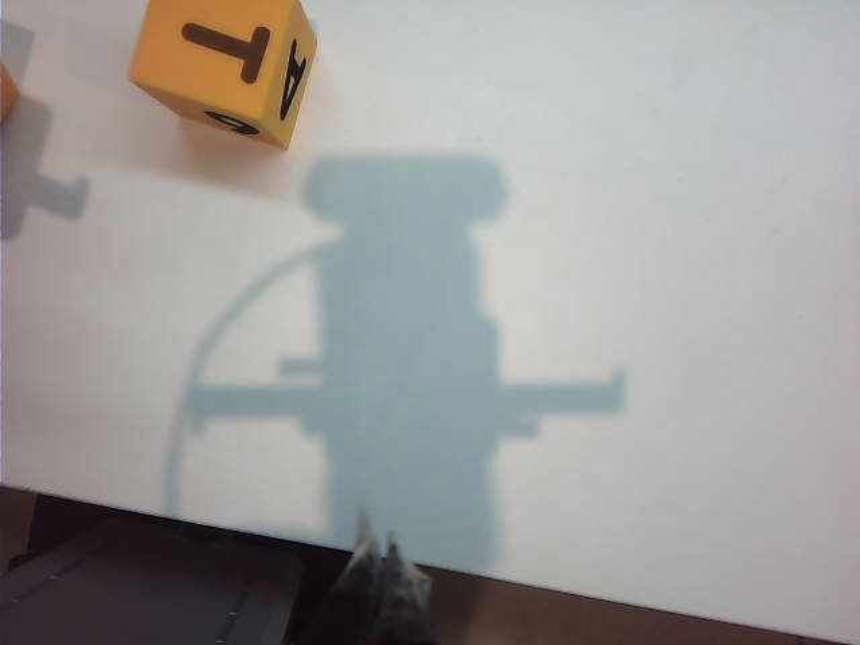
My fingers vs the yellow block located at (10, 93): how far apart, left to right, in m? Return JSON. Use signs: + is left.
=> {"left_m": 0.183}
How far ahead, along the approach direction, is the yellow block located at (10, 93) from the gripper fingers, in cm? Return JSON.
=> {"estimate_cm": 21.3}
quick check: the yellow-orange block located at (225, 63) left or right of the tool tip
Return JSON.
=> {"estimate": "left"}
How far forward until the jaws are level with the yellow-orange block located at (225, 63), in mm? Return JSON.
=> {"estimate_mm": 179}
